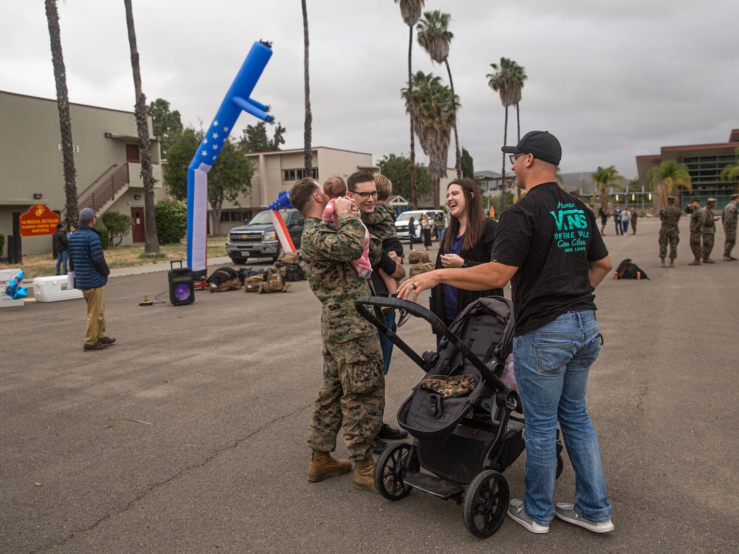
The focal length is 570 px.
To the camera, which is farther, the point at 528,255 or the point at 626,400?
the point at 626,400

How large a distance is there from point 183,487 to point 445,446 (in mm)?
1805

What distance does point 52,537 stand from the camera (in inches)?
126

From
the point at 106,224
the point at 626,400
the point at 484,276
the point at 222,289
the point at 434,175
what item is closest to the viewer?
the point at 484,276

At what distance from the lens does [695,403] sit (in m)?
5.01

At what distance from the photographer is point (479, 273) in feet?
9.45

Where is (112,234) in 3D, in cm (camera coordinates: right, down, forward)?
(-1382, -230, 3065)

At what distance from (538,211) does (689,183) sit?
2926 inches

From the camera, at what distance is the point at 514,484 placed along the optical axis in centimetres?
368

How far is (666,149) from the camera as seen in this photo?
73.8 m

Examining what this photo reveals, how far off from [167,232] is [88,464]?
31060mm

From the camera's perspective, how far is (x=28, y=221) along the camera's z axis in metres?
19.7

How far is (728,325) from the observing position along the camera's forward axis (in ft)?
26.9

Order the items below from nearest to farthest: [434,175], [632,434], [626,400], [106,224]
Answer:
[632,434] → [626,400] → [106,224] → [434,175]

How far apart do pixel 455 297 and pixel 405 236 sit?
1043 inches

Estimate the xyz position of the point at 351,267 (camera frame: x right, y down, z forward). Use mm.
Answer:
(-116, -60, 3639)

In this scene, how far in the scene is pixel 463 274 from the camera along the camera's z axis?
2.90m

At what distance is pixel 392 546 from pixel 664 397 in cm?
339

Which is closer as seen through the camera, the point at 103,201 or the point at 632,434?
the point at 632,434

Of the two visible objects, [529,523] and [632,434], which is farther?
[632,434]

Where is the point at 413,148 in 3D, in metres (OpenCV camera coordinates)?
(3.16, -9.29, 41.12)

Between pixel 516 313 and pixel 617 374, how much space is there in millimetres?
3567

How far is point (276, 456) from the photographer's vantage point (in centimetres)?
421
